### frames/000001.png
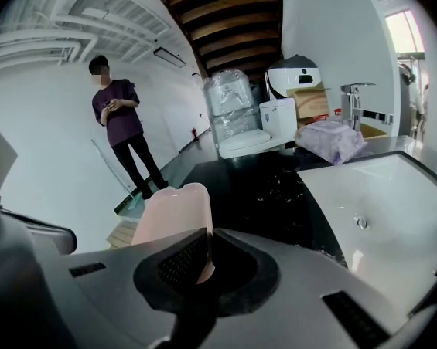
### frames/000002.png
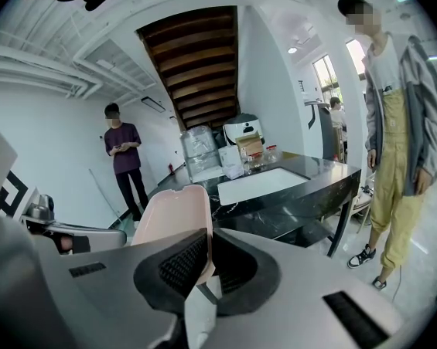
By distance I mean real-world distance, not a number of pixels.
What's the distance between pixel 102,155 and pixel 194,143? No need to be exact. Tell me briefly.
From pixel 102,155 to pixel 194,143 it is 1.6 metres.

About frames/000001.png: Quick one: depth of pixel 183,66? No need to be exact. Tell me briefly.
The z-distance from the camera to pixel 183,66 is 2.3 metres.

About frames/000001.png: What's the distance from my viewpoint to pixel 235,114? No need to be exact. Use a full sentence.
Seen from the camera, pixel 235,114 lies at a depth of 1.2 metres.

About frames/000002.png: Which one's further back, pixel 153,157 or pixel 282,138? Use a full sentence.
Of pixel 153,157 and pixel 282,138, the one sitting further away is pixel 153,157.

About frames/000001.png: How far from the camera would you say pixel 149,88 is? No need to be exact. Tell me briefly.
Measured from the camera, pixel 149,88 is 1.9 metres away.

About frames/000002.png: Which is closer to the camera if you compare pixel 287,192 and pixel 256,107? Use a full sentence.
Weighing pixel 287,192 against pixel 256,107 for camera distance, the nearer is pixel 287,192.

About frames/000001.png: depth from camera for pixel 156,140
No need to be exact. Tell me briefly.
The distance from the camera to pixel 156,140 is 2.2 metres.

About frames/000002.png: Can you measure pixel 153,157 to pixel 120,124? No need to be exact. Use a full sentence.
The actual distance between pixel 153,157 and pixel 120,124 is close to 2.1 metres.

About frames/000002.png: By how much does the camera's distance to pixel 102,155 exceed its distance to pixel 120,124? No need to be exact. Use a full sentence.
The depth of pixel 102,155 minus the depth of pixel 120,124 comes out to 0.3 metres.

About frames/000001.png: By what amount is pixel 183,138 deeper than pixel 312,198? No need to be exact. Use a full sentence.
Taking pixel 312,198 as the reference, pixel 183,138 is farther away by 3.0 metres.

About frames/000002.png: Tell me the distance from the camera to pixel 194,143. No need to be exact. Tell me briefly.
Judging by eye, pixel 194,143 is 1.7 metres from the camera.

